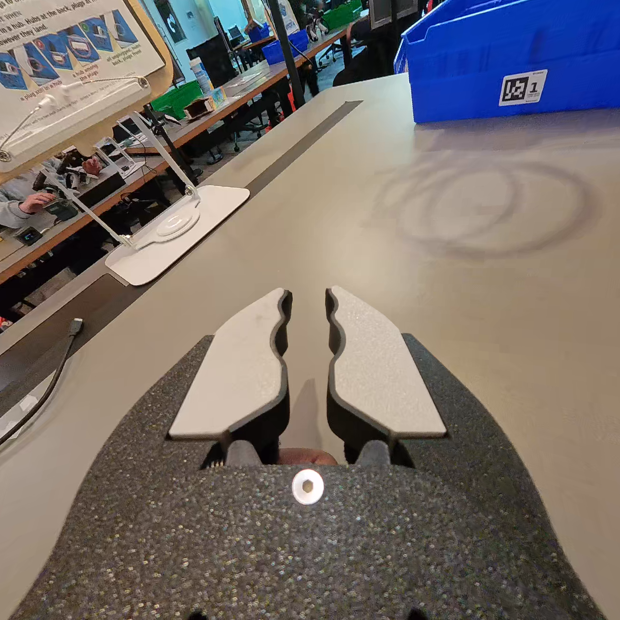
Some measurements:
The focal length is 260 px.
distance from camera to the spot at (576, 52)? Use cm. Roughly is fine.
26 centimetres or so.
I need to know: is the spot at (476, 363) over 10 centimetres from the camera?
yep
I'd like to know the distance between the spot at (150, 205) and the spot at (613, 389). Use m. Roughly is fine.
~1.87 metres
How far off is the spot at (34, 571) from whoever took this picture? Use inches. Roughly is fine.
That's 7 inches.
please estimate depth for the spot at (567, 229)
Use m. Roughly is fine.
Depth: 0.20 metres.
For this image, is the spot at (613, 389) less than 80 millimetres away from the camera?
nope
